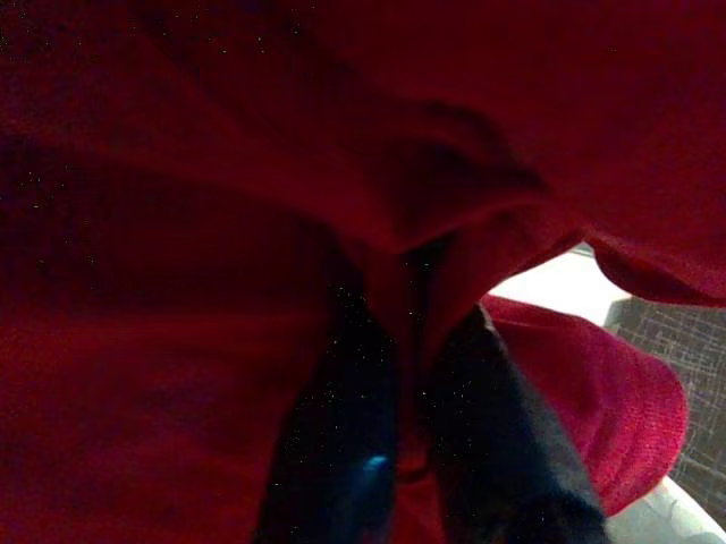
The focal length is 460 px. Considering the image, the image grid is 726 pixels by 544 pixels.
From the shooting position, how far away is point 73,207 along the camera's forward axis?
70 millimetres

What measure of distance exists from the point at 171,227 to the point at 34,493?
5.8cm

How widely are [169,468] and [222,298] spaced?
0.038 m

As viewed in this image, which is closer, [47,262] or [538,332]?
[47,262]

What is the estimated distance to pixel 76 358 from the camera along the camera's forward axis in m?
0.080

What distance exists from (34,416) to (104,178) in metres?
0.048

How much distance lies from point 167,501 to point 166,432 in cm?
1.5

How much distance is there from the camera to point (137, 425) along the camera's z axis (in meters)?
0.088

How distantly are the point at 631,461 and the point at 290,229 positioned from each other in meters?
0.089

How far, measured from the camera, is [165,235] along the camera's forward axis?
0.075 meters

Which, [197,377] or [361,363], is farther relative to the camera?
[197,377]

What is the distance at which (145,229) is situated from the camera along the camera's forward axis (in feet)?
0.242

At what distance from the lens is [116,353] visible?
0.267 ft

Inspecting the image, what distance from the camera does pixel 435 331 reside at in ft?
0.221

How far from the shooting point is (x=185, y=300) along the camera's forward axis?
0.264 feet

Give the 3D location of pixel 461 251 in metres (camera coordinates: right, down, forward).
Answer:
(0.013, -0.003, 0.065)

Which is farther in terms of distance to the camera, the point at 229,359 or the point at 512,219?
the point at 229,359

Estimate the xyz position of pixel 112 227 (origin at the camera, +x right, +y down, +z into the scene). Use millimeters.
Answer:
(-41, -7, 73)

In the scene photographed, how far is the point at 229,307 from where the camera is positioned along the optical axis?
8.2cm

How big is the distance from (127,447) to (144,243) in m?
0.042

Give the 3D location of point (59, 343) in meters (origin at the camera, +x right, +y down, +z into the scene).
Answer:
(-0.052, 0.012, 0.078)
